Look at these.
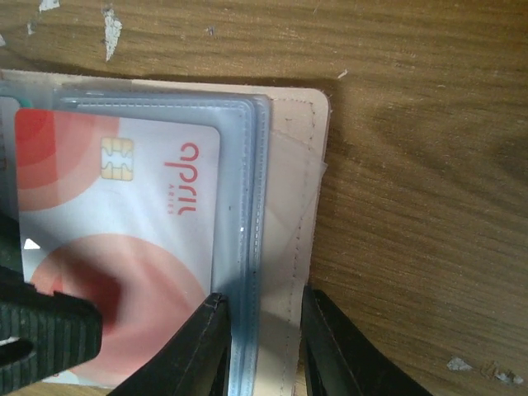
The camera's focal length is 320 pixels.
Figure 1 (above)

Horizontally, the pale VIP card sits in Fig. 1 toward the left.
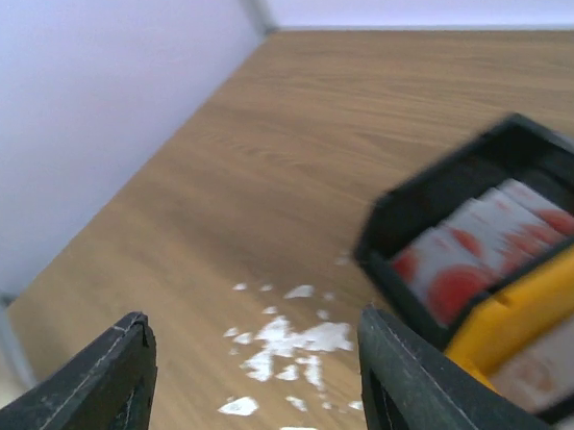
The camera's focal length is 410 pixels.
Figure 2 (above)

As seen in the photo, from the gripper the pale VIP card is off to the right.
